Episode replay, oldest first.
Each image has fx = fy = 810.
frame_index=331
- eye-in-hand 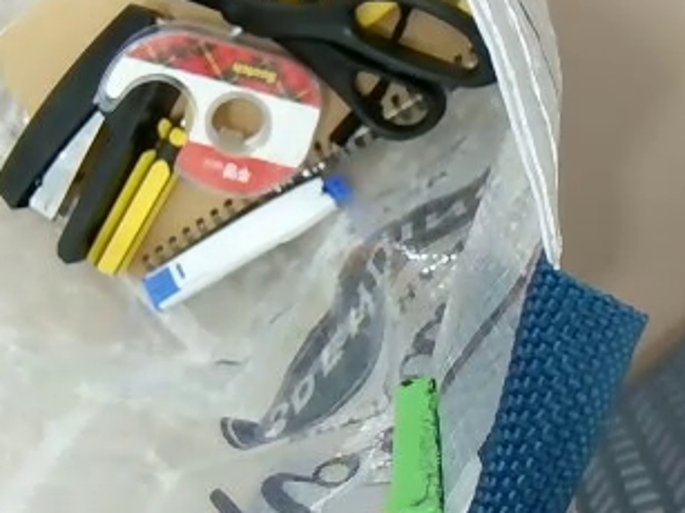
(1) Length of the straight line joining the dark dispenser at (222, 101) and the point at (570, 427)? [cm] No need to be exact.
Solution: ~25 cm.
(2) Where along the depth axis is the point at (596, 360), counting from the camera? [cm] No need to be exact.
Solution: ~9 cm.
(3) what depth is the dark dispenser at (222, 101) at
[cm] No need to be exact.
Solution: ~31 cm.
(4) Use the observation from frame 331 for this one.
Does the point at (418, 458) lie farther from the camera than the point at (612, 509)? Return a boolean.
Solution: False
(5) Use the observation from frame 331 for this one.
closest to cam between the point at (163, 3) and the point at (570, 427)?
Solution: The point at (570, 427).
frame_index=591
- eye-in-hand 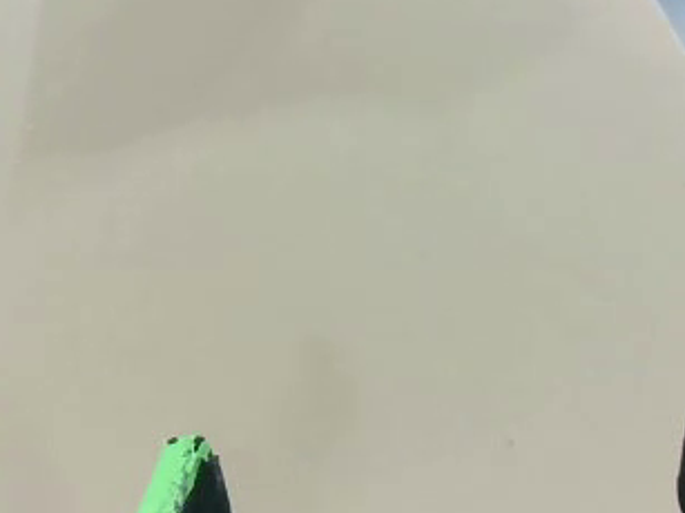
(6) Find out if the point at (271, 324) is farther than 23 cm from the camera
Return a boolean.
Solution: True
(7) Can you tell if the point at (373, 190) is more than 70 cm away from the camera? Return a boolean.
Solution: False
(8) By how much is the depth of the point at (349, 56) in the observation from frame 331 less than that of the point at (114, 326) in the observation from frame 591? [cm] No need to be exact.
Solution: 20 cm.
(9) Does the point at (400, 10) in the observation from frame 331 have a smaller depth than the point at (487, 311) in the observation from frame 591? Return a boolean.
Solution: True
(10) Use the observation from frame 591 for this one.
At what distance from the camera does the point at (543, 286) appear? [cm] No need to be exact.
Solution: ~47 cm.
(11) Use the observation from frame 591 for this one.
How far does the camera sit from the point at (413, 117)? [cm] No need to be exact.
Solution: ~54 cm.
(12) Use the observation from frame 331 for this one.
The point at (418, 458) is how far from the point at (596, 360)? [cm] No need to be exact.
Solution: ~5 cm.
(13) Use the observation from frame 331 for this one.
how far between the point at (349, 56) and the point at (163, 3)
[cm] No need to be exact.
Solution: ~9 cm.
